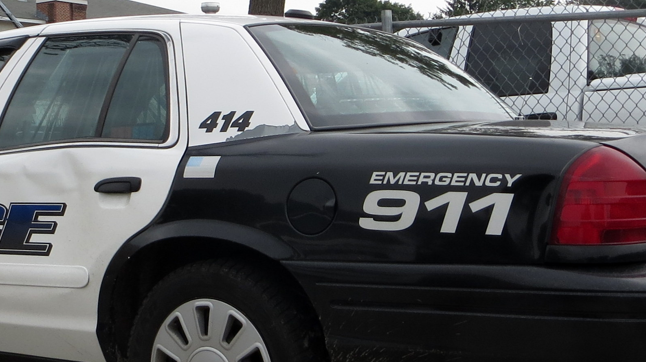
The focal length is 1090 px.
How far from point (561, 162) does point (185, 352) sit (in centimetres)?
131

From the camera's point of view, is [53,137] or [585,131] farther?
[53,137]

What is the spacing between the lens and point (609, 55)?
23.8ft

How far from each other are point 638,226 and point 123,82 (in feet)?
6.07

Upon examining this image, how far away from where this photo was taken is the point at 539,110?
7330 millimetres

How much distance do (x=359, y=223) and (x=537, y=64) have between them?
4456 mm

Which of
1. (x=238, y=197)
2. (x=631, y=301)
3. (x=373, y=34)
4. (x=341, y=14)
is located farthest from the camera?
(x=341, y=14)

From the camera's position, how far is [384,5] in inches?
2240

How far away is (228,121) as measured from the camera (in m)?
3.57

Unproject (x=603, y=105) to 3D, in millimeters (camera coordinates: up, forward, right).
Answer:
(463, 6951, 1716)

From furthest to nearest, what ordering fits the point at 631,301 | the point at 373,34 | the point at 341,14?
the point at 341,14, the point at 373,34, the point at 631,301

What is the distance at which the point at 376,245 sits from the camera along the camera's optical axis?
123 inches

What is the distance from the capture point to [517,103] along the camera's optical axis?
7370 mm

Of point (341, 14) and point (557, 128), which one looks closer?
point (557, 128)

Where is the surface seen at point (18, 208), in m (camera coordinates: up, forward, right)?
(-0.10, 3.82, -1.08)

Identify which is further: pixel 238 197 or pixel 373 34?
pixel 373 34

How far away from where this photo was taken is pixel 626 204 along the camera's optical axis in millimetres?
2962

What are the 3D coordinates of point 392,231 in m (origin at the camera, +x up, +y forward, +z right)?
(-0.14, 3.11, 0.19)

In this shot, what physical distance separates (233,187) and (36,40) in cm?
132

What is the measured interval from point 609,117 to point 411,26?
4.44 feet

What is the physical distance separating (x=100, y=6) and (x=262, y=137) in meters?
38.6

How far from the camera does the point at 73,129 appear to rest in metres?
3.90

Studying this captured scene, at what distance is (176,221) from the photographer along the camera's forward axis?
3.47 metres
